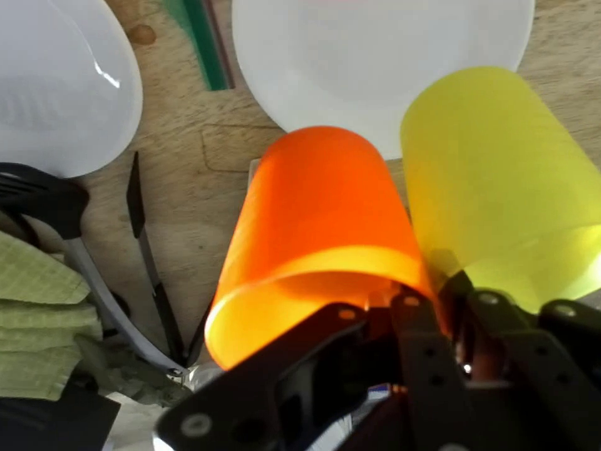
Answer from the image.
What's the as-the-crow-flies distance from the point at (565,148) to the point at (154,139) in meters?
0.275 m
what is distance of the point at (228,403) to the camera
I need it in meters.
0.091 m
What's the camera's distance to the point at (536,381) in meters?
0.084 m
Compare the depth of the point at (395,213) and the point at (154,139); which is closer to the camera?
the point at (395,213)
In this picture, how far from the camera is the point at (208,42) in meters?
0.291 m
